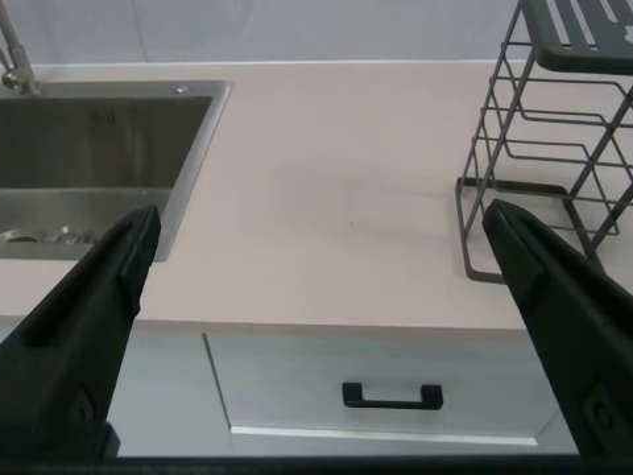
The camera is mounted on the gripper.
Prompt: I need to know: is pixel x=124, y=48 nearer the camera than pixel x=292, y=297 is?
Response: No

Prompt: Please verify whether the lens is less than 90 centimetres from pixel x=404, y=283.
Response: Yes

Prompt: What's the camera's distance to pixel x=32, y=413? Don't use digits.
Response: Six centimetres

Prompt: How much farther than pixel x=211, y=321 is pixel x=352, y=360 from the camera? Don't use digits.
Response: Six centimetres

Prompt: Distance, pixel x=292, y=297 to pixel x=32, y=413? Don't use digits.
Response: Thirty centimetres

